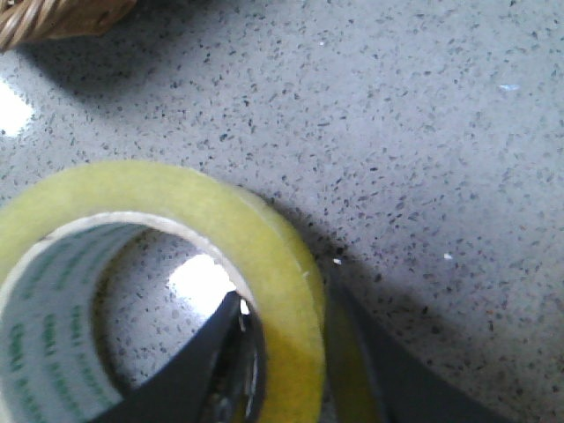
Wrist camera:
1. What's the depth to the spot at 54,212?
13.0 centimeters
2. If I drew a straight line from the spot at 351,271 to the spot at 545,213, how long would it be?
7.7 centimeters
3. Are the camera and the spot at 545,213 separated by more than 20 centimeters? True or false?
false
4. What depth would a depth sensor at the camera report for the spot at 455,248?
16.8 centimeters
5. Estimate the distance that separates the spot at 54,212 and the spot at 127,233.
3.9 centimeters
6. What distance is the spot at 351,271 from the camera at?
17.1 centimeters
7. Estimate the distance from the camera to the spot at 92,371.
16.7 centimeters
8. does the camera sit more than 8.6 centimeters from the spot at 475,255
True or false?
true
